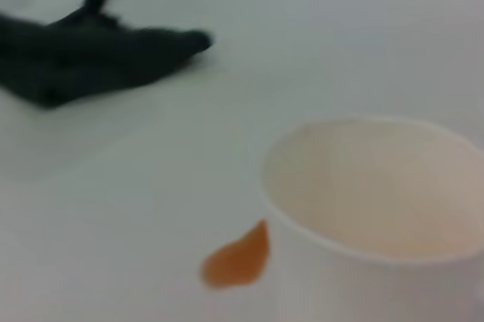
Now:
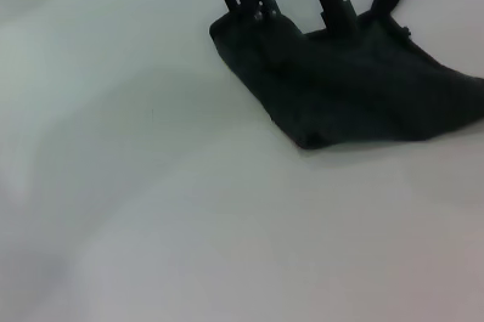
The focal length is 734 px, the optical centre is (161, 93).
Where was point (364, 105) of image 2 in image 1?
[91, 59]
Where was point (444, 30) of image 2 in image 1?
[151, 12]
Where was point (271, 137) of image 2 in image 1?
[12, 107]
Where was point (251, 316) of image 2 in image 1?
[15, 242]
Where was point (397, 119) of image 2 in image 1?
[122, 68]
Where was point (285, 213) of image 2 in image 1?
[35, 159]
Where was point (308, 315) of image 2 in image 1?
[70, 228]
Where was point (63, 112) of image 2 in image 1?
out of view
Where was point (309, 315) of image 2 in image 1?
[72, 228]
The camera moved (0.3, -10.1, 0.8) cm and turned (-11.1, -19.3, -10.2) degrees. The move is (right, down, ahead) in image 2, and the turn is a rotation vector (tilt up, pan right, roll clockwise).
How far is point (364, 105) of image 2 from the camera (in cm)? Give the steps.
In image 1: (91, 59)
Lens distortion: small
Corrected for the turn = (91, 59) rotated by (11.1, 19.3, 10.2) degrees = (364, -80)
Shift in y = -80 − 105 = -185 px
Pixels from centre = -80 − 93 = -173 px
Depth = (focal length × move down − pixels from centre × move ahead) ÷ shift = (734 × (-10.1) − (-173) × 0.8) ÷ (-185) = (-7413.4 − (-138.4)) ÷ (-185) = -7275 ÷ (-185) = 39.3 cm
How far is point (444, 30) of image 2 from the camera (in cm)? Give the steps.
In image 1: (151, 12)
Lens distortion: small
Corrected for the turn = (151, 12) rotated by (11.1, 19.3, 10.2) degrees = (442, -124)
Shift in y = -124 − 30 = -154 px
Pixels from centre = -124 − 93 = -217 px
Depth = (focal length × move down − pixels from centre × move ahead) ÷ shift = (734 × (-10.1) − (-217) × 0.8) ÷ (-154) = (-7413.4 − (-173.6)) ÷ (-154) = -7239.8 ÷ (-154) = 47.0 cm
